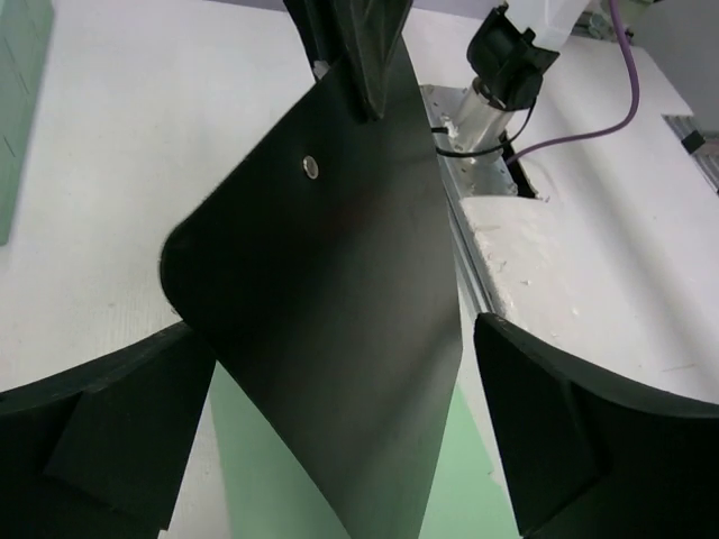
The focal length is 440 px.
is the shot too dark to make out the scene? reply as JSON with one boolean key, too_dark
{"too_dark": false}
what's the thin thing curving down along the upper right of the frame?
It's a purple cable.
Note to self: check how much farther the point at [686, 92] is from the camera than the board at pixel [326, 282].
72.0 cm.
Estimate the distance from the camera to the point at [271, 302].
12.3 cm.
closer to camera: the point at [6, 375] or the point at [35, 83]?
The point at [6, 375].
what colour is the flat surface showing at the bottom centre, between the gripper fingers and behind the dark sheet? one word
Green
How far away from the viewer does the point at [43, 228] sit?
37.2 cm.
